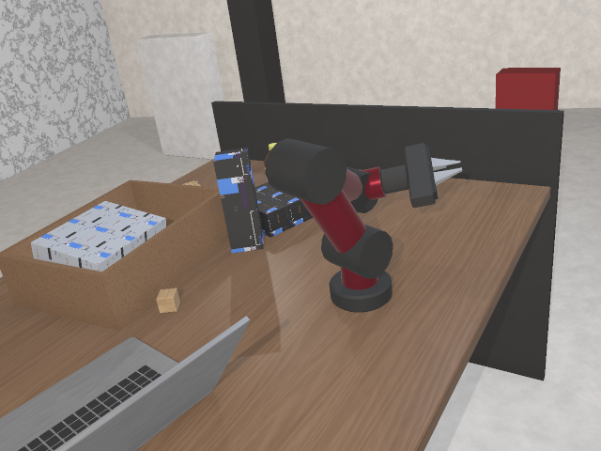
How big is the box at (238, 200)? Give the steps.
Real size ≈ 22.7 cm
Edge pixels: (229, 150), (247, 250)
Size in the image = √((247 − 229)² + (250 − 150)²) = 102 px
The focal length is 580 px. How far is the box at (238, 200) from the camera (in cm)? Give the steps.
Depth = focal length × real size / size in the image = 580 × 22.7 / 102 = 129.1 cm
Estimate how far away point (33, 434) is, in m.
0.852
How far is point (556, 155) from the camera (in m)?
1.408
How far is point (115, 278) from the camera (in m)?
1.063
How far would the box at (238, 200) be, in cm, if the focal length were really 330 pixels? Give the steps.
Depth = focal length × real size / size in the image = 330 × 22.7 / 102 = 73.4 cm
